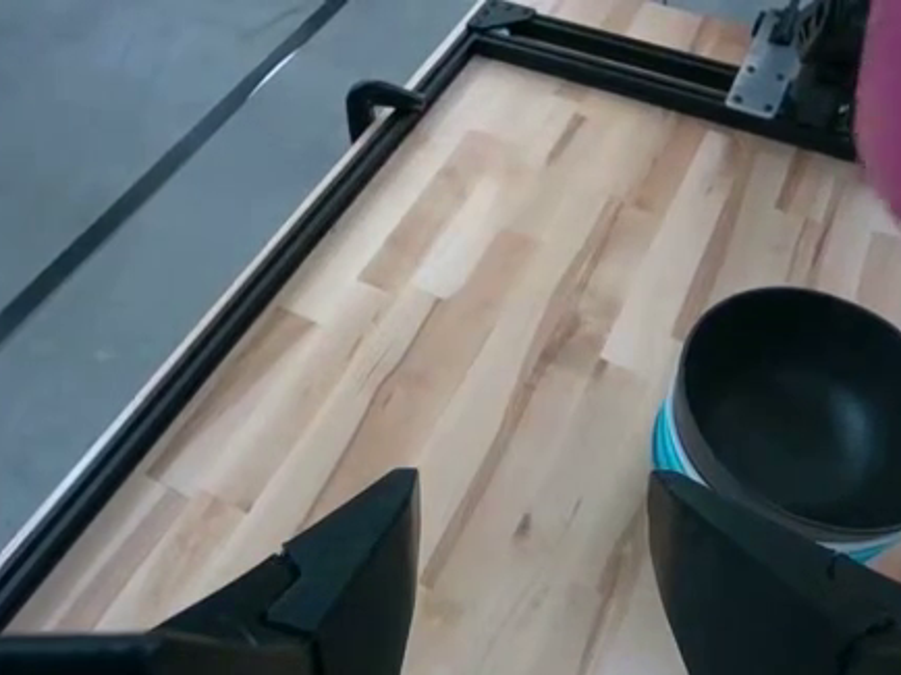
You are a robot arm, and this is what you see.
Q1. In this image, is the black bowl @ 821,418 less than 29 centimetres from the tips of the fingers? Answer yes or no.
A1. no

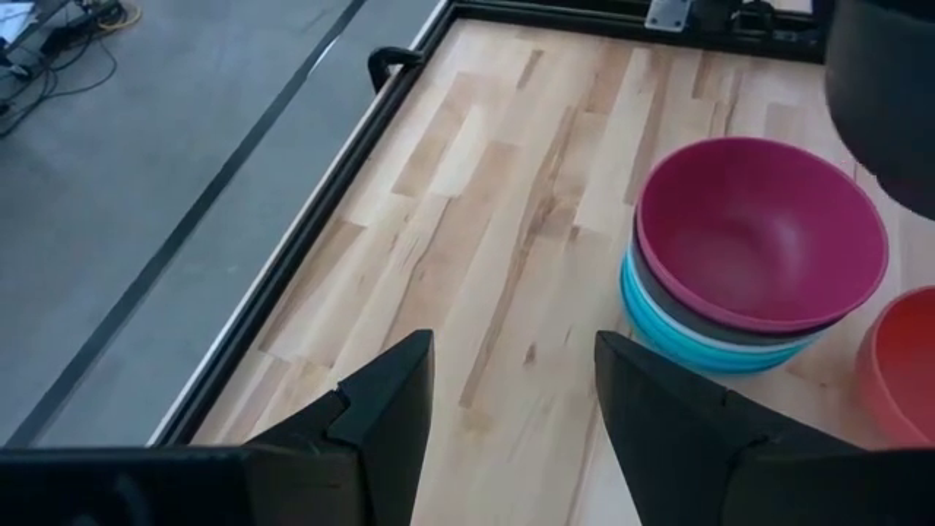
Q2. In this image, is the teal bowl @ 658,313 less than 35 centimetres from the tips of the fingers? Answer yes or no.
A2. yes

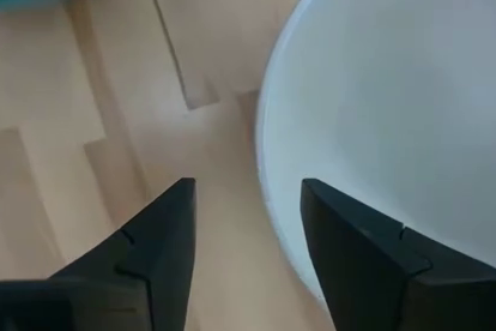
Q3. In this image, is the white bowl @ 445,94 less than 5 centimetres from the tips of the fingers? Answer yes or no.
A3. no

